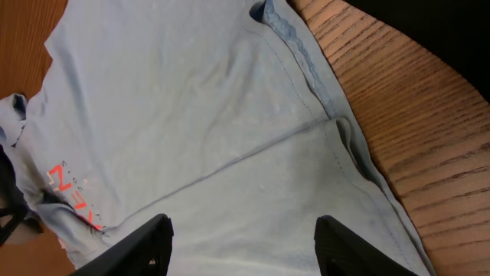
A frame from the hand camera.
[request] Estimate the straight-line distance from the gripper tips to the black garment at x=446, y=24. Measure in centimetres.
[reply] 13.1
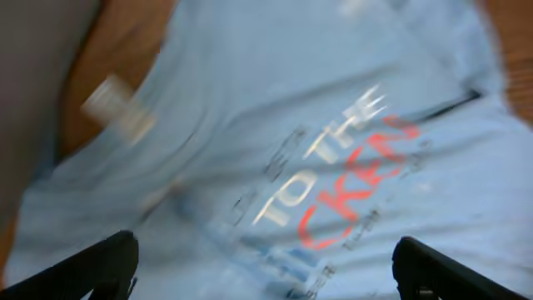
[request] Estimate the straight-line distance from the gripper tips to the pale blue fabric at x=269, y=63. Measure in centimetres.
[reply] 18.5
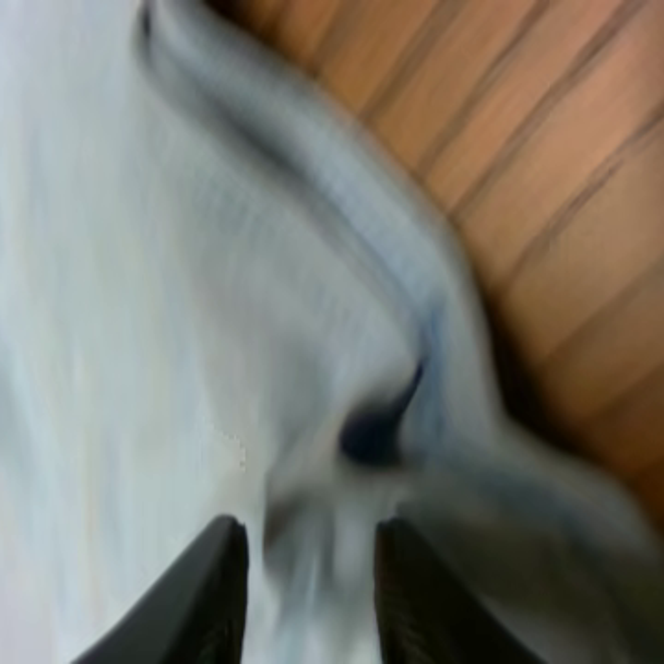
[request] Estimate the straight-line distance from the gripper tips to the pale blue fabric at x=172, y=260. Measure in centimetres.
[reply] 5.7
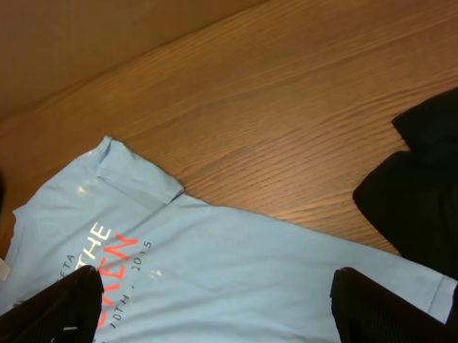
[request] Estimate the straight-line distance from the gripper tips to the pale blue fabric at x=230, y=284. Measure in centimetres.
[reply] 41.1
